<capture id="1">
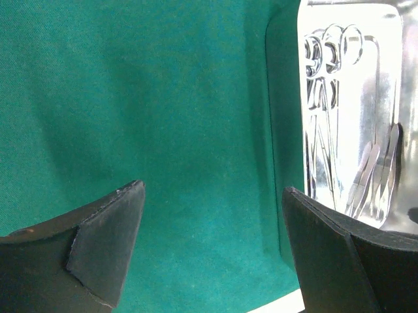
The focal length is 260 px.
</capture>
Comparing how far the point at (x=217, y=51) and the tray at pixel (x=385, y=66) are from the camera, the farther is the tray at pixel (x=385, y=66).
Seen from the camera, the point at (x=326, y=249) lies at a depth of 90 mm.
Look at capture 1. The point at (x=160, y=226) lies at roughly 178 mm from the camera.
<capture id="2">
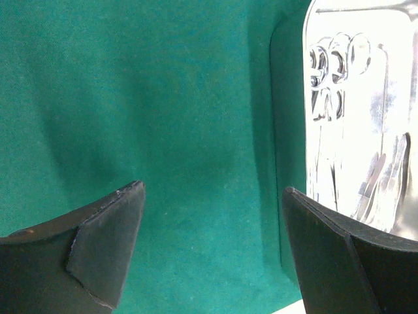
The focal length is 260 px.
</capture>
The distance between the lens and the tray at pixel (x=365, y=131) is 225 mm.
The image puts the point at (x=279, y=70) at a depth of 171 mm.
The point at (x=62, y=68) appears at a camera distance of 132 mm.
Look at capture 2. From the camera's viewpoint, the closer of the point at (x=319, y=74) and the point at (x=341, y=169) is the point at (x=319, y=74).
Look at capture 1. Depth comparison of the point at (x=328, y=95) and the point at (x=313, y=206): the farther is the point at (x=328, y=95).
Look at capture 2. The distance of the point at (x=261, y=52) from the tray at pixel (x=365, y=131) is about 125 mm.
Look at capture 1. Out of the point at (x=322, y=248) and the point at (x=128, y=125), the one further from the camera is the point at (x=128, y=125).
